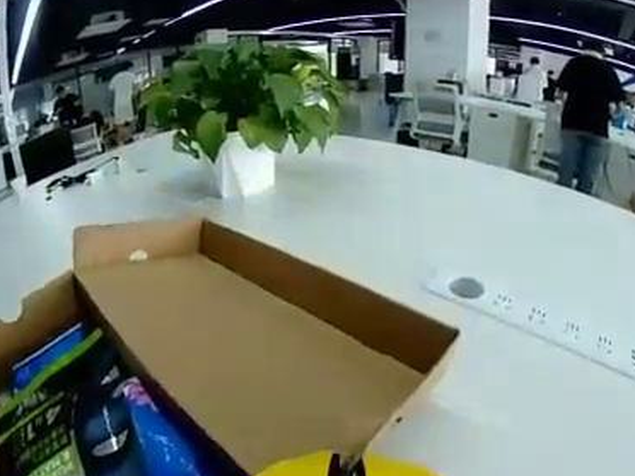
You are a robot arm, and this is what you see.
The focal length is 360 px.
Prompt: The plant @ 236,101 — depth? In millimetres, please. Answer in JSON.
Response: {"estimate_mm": 543}

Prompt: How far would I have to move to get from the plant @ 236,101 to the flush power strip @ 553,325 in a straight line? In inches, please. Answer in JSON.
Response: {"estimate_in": 21.2}

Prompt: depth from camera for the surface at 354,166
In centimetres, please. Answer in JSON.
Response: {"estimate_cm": 82.1}

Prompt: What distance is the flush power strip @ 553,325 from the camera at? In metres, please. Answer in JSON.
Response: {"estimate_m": 0.305}

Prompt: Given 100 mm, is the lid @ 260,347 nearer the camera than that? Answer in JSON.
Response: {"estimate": false}

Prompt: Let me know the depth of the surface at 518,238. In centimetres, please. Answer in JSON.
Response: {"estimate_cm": 48.2}

